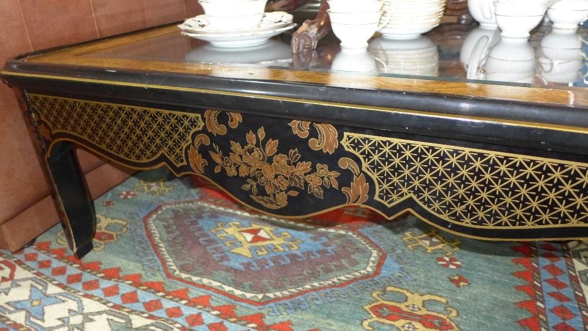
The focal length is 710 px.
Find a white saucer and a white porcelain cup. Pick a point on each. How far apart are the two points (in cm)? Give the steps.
White saucer: pixel (239, 37), depth ≈ 124.9 cm
White porcelain cup: pixel (356, 26), depth ≈ 115.0 cm
Gap across the image ≈ 19.8 cm
Depth gap = 124.9 − 115.0 = 9.9 cm
Distance = √(gap across the image² + depth gap²) = √(19.8² + 9.9²) = 22.1 cm
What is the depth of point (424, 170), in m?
1.003
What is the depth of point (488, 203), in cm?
98.6
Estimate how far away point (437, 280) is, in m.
1.376
